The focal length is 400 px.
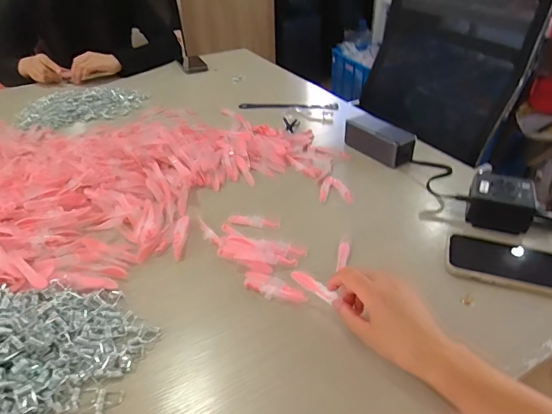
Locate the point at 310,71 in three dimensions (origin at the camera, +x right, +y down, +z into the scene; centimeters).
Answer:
(21.5, -83.8, 250.4)

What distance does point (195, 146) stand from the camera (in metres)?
0.70

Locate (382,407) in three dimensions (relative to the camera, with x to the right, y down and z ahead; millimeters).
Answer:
(99, 187, 377)

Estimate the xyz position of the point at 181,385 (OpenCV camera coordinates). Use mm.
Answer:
(-92, 173, 391)

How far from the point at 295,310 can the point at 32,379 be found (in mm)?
264

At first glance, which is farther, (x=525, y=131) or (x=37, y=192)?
(x=525, y=131)

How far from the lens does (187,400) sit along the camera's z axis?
1.249ft

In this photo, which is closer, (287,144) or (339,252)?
(339,252)

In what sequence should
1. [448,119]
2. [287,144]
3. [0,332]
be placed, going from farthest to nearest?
[448,119] > [287,144] > [0,332]

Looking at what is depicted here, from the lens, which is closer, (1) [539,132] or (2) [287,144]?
(2) [287,144]

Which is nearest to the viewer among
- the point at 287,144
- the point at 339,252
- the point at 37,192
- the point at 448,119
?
the point at 339,252

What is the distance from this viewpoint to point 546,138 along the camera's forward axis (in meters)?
1.44

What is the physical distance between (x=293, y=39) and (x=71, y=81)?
1.72 m

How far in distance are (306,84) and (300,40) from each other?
1.67m

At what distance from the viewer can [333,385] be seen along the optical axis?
1.285ft

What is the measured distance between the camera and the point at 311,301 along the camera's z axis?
18.21 inches

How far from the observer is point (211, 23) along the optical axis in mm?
2445

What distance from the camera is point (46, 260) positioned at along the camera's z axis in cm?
51.1

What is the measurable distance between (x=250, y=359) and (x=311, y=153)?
0.40 meters

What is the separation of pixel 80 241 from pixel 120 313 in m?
0.15

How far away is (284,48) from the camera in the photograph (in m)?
2.53

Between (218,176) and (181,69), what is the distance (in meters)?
0.59

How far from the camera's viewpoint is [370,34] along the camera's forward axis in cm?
247.3
